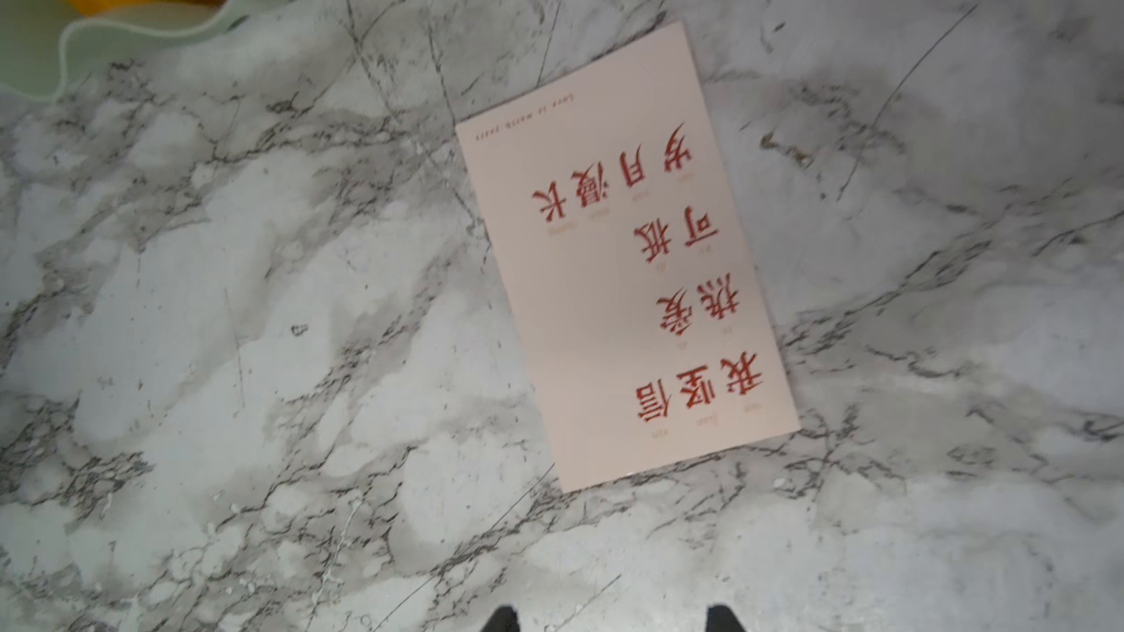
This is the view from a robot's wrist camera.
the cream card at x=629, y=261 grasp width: 9.5 centimeters
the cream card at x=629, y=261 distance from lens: 18.0 centimeters
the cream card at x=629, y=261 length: 14.8 centimeters
